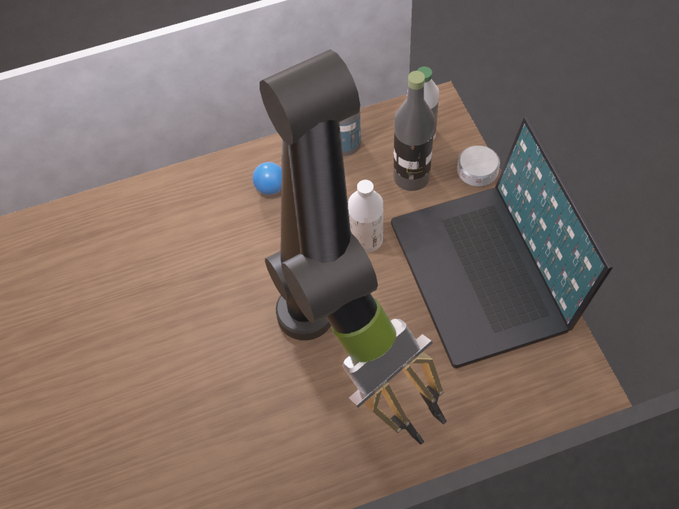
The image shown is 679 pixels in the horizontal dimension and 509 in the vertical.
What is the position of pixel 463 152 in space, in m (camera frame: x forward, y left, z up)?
(1.930, -0.255, 0.210)

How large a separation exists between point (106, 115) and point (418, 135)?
2.616ft

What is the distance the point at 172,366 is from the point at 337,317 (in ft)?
2.22

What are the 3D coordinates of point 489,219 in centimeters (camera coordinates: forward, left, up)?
(186.9, -29.7, 7.0)

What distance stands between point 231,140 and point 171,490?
104.1cm

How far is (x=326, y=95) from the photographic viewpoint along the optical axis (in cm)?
106.7

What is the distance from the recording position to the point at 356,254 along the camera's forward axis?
1123mm

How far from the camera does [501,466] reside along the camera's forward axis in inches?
40.78

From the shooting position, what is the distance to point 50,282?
6.055ft

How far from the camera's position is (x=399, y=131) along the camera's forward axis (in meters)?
1.78

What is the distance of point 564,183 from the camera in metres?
1.66

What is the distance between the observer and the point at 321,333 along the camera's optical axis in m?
1.75

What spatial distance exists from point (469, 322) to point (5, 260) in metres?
0.93

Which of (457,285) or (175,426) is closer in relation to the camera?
(175,426)

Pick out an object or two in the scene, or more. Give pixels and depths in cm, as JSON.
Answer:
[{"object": "bottle", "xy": [413, 137], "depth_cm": 177.8}, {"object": "laptop", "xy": [505, 259], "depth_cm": 182.0}]

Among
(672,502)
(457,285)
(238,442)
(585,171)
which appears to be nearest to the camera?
(672,502)

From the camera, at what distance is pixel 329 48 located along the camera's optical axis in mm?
2240

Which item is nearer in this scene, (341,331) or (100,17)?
(341,331)
